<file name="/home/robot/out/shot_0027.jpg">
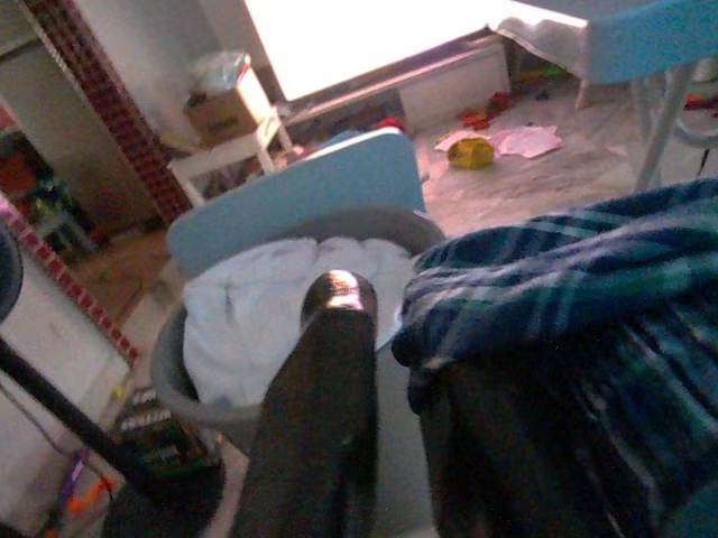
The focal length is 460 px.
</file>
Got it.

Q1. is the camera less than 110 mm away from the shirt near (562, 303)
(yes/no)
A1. Yes.

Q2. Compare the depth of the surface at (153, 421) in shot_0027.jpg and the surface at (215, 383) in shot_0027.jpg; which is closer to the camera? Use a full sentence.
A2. In the depth comparison of the surface at (153, 421) in shot_0027.jpg and the surface at (215, 383) in shot_0027.jpg, the closer one is the surface at (215, 383) in shot_0027.jpg.

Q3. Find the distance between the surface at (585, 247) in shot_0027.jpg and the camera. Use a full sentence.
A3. Judging by eye, the surface at (585, 247) in shot_0027.jpg is 72 mm from the camera.

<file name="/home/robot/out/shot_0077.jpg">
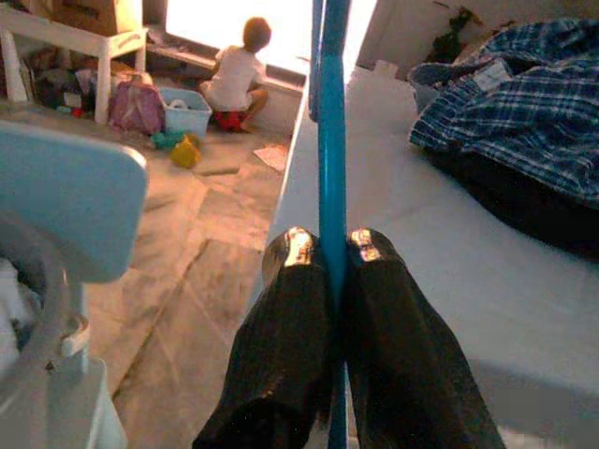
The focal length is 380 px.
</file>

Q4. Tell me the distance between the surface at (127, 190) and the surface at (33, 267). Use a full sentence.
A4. Measured point to point, the surface at (127, 190) and the surface at (33, 267) are 132 mm apart.

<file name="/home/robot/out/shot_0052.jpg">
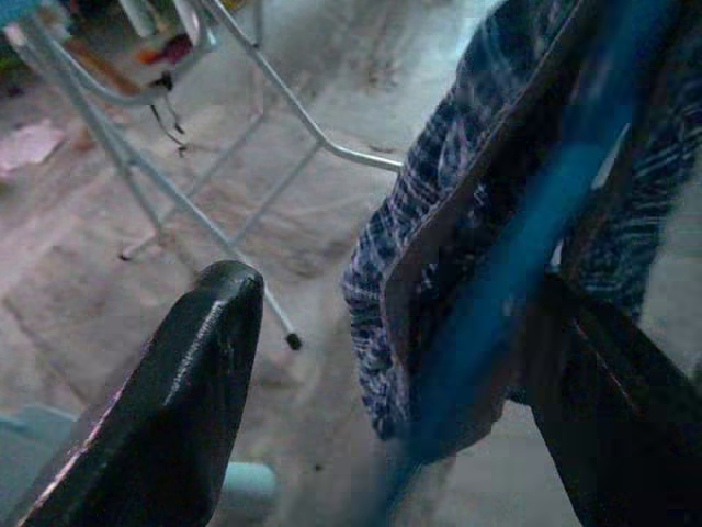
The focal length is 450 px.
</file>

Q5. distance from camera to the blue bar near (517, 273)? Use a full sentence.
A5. The camera depth at the blue bar near (517, 273) is 87 mm.

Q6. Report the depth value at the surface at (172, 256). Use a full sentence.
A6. The camera sees the surface at (172, 256) at a depth of 1133 mm.

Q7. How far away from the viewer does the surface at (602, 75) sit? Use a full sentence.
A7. In camera coordinates, the surface at (602, 75) has a depth of 77 mm.

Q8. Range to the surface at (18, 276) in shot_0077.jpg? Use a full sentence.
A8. The surface at (18, 276) in shot_0077.jpg appears at a camera distance of 355 mm.

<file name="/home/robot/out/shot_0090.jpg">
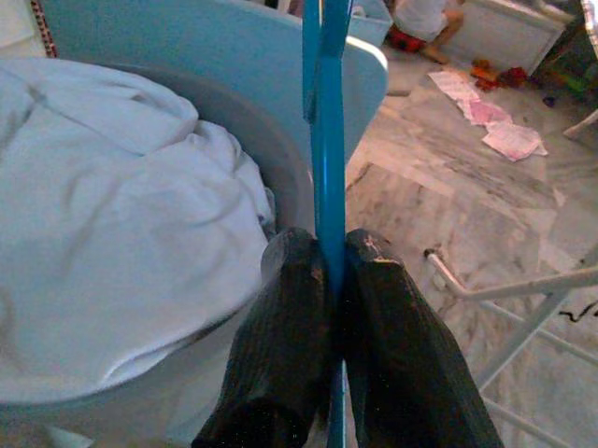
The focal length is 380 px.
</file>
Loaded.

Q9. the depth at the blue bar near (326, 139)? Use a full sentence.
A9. In this image, the depth of the blue bar near (326, 139) is roughly 86 mm.

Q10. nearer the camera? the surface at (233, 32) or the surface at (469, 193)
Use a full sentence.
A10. When the surface at (233, 32) and the surface at (469, 193) are compared by distance to the camera, the closer is the surface at (233, 32).

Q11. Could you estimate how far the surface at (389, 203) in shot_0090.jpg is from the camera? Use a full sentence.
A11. The camera depth at the surface at (389, 203) in shot_0090.jpg is 1190 mm.

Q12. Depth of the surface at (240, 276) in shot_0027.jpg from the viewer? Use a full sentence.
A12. The depth of the surface at (240, 276) in shot_0027.jpg is 521 mm.

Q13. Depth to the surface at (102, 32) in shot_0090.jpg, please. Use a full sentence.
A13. Measured from the camera, the surface at (102, 32) in shot_0090.jpg is 389 mm away.

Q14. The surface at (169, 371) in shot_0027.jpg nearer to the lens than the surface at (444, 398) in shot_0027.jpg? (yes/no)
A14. No.

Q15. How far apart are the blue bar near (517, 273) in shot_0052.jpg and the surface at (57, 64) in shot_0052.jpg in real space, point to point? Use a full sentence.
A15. The segment joining the blue bar near (517, 273) in shot_0052.jpg and the surface at (57, 64) in shot_0052.jpg has a length of 752 mm.

